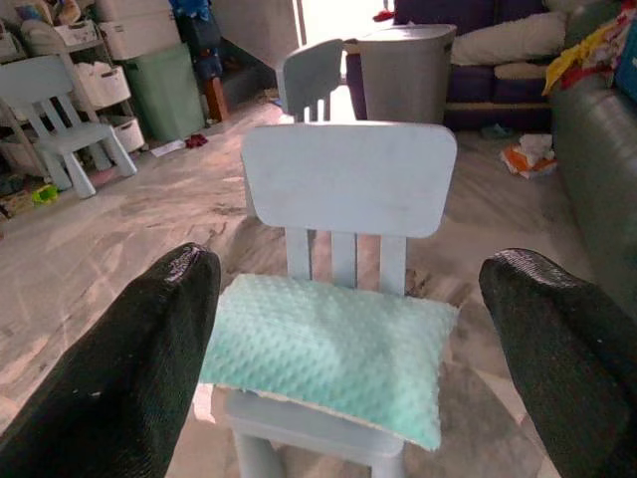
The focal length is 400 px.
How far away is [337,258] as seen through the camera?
2.449ft

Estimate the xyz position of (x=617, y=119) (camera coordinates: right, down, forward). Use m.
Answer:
(0.755, -0.294, 1.041)

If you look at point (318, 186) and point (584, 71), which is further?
point (584, 71)

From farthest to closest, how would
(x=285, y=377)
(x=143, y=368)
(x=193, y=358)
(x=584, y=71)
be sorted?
1. (x=584, y=71)
2. (x=285, y=377)
3. (x=193, y=358)
4. (x=143, y=368)

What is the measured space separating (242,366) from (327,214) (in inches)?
11.23

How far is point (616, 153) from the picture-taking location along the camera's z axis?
96.6cm

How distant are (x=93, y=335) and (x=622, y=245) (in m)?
1.073

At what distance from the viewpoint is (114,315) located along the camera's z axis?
0.068 m

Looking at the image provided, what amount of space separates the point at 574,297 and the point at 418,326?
58.6 cm

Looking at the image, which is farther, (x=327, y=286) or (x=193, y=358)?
(x=327, y=286)

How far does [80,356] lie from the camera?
0.198 ft

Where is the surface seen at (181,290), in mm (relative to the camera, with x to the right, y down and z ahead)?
(-26, 10, 77)

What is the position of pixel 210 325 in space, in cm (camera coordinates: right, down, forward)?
(-2.6, 2.1, 9.6)

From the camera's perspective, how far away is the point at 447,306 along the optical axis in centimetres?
69.5

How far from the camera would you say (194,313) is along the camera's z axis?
83mm

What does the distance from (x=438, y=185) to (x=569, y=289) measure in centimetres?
57.7

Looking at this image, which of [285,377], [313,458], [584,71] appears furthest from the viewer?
[584,71]

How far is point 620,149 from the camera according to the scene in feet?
3.134

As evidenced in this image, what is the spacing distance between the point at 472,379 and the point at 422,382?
1.490 ft

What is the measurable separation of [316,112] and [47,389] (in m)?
1.413

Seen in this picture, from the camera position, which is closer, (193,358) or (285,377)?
(193,358)

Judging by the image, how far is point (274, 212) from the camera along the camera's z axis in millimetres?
738

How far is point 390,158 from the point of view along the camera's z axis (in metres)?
0.639
